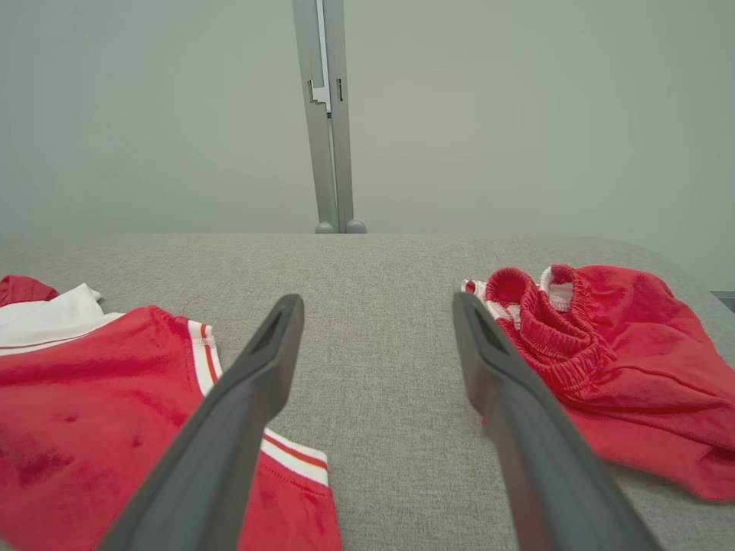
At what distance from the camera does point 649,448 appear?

18.8 cm

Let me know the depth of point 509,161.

63.8 cm

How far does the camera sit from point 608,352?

22.8 cm

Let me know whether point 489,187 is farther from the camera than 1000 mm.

no

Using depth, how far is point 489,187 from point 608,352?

48.8 cm

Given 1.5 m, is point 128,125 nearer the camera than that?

yes

